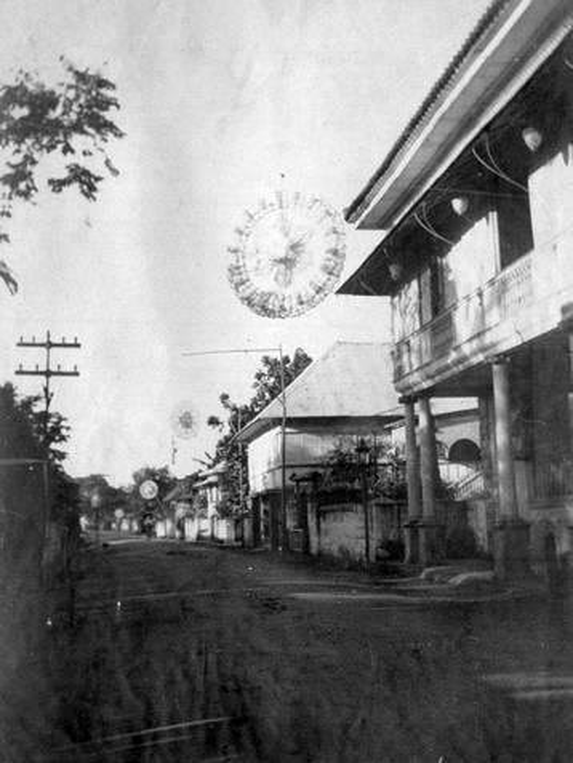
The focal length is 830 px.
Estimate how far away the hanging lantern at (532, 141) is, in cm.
1059.4
